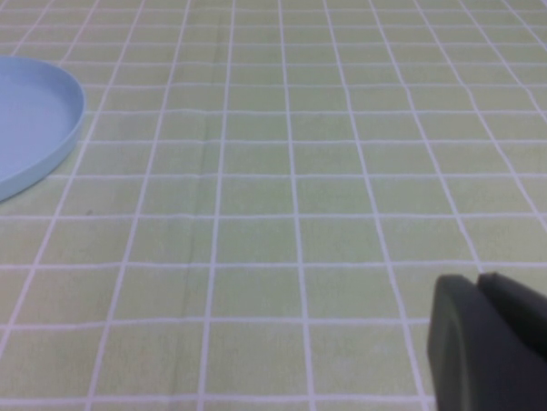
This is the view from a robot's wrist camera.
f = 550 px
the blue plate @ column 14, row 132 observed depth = 0.401 m.
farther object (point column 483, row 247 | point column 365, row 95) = Point column 365, row 95.
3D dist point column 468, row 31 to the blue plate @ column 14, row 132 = 0.416 m.
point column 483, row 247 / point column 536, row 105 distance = 0.179 m.
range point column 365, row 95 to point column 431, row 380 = 0.257 m.
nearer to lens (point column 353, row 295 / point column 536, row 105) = Point column 353, row 295.
